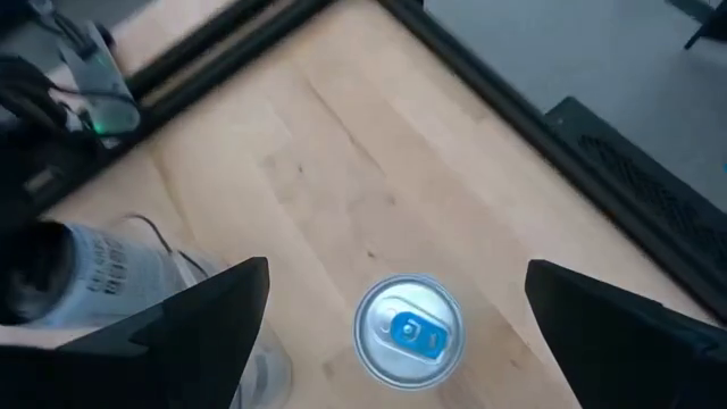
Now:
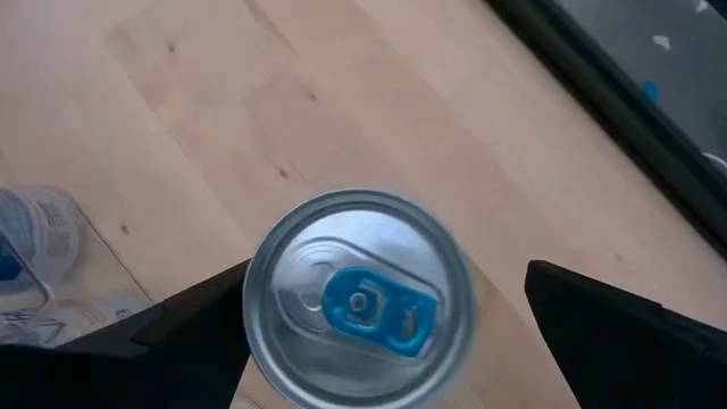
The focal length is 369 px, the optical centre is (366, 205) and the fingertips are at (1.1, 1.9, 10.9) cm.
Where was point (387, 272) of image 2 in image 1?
[422, 315]
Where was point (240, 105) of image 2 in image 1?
[343, 208]
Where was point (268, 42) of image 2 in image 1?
[364, 166]
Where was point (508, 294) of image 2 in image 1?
[535, 349]
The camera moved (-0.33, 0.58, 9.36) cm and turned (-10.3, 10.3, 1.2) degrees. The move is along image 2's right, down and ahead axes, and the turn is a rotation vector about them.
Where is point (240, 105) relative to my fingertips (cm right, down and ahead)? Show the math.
Same point in image 1: (343, 208)
Lens distortion: small
With the camera's turn undone = (343, 208) rotated by (10.3, -10.3, -1.2) degrees = (273, 141)
Disparity in y = 141 - 105 = 36 px
Pixels from centre = 141 - 205 = -64 px
Depth = (focal length * move down - pixels from centre * move ahead) / disparity = (369 * 0.58 - (-64) * 9.36) / 36 = (214.02 - (-599.04)) / 36 = 813.06 / 36 = 22.6 cm
Right of the camera = (x - centre x) * depth / focal length = (240 - 366) * 22.6 / 369 = -7.7 cm
Down from the camera = (y - centre y) * depth / focal length = (105 - 205) * 22.6 / 369 = -6.1 cm
From the fingertips = (right, down, depth) - fingertips = (-7.7, -6.1, 22.6) - (1.1, 1.9, 10.9) = (-8.8, -8.0, 11.7) cm
Between the fingers? no
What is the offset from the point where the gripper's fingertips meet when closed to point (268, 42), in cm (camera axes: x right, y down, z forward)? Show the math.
Same point in image 1: (364, 166)
Lens distortion: small
With the camera's turn undone = (364, 166) rotated by (10.3, -10.3, -1.2) degrees = (294, 96)
Disparity in y = 96 - 42 = 54 px
Pixels from centre = 96 - 205 = -109 px
Depth = (focal length * move down - pixels from centre * move ahead) / disparity = (369 * 0.58 - (-109) * 9.36) / 54 = (214.02 - (-1020.24)) / 54 = 1234.26 / 54 = 22.9 cm
Right of the camera = (x - centre x) * depth / focal length = (268 - 366) * 22.9 / 369 = -6.1 cm
Down from the camera = (y - centre y) * depth / focal length = (42 - 205) * 22.9 / 369 = -10.1 cm
From the fingertips = (right, down, depth) - fingertips = (-6.1, -10.1, 22.9) - (1.1, 1.9, 10.9) = (-7.2, -12.0, 12.0) cm
Between the fingers? no
